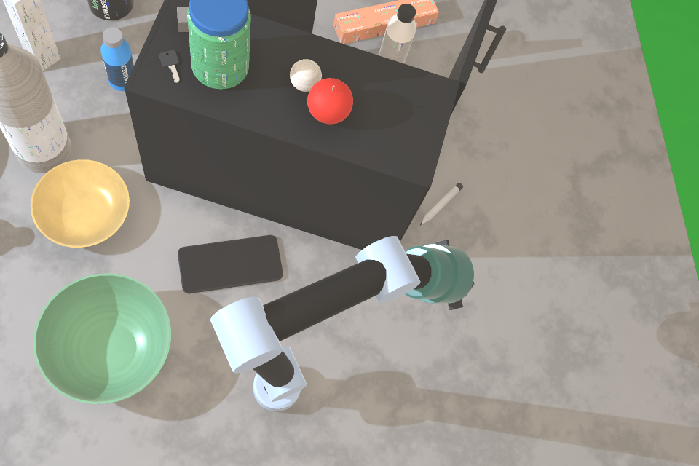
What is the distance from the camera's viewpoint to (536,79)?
1533 millimetres

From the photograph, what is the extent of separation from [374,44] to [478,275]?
0.472 m

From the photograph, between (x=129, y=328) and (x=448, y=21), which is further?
(x=448, y=21)

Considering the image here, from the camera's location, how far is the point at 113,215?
4.329ft

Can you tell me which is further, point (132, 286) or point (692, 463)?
point (692, 463)

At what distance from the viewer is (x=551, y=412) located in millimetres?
1311

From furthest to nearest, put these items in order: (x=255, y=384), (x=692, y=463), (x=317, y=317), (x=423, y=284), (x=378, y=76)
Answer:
(x=692, y=463), (x=255, y=384), (x=378, y=76), (x=423, y=284), (x=317, y=317)

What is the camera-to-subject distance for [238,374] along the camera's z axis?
126.5cm

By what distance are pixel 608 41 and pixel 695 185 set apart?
1.209m

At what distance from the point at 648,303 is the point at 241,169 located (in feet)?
2.387

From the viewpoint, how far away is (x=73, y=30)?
1438mm

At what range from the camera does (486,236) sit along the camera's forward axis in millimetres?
1405

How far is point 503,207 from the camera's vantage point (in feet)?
4.686

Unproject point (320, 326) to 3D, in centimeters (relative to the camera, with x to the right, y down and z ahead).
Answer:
(-4.6, 14.9, 131.0)

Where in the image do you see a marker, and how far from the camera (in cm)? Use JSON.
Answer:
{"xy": [442, 203], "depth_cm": 140.2}

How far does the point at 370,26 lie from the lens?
58.34 inches

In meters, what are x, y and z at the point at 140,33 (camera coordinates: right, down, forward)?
(-0.370, -0.352, 1.454)

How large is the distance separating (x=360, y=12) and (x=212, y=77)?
1.640 feet

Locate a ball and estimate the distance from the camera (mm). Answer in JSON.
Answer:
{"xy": [305, 74], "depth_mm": 1086}
